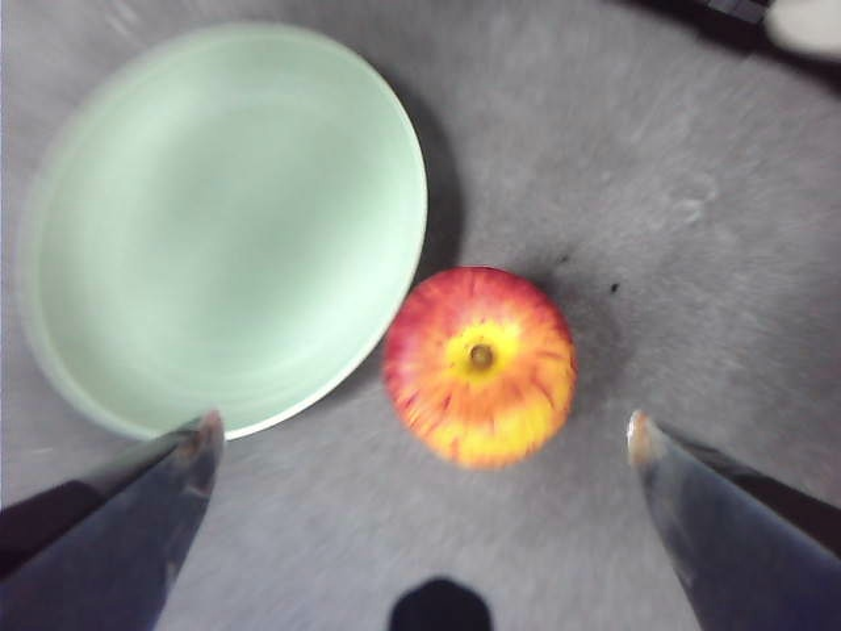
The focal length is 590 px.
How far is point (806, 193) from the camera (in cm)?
24.5
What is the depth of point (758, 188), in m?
0.250
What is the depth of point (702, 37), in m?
0.268
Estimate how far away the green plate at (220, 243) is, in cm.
31.2
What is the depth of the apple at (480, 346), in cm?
19.8
